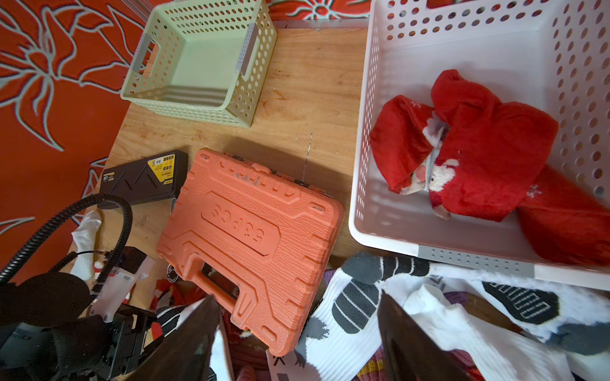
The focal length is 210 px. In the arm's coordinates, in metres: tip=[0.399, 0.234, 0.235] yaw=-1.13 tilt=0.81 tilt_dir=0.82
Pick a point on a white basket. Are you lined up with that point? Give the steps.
White basket: pixel (360, 165)
Going straight down, the gripper lands at: (351, 273)
Error right in the picture ≈ 0.020 m
Error up in the picture ≈ 0.110 m
Picture right, in the arm's axes = (cos(yaw), sin(yaw)) = (cos(-1.13), sin(-1.13)) = (0.427, -0.904)
Picture up, in the arm's axes = (-sin(yaw), cos(yaw)) = (0.904, 0.427)
Move = error right · picture right + error up · picture up = 0.020 · (0.427, -0.904) + 0.110 · (0.904, 0.427) = (0.108, 0.029) m
New position = tip + move = (0.399, 0.234) + (0.108, 0.029) = (0.507, 0.263) m
Length of the move = √(0.108² + 0.029²) = 0.112 m
Lined up (within 0.02 m)? 0.112 ≥ 0.02, so no
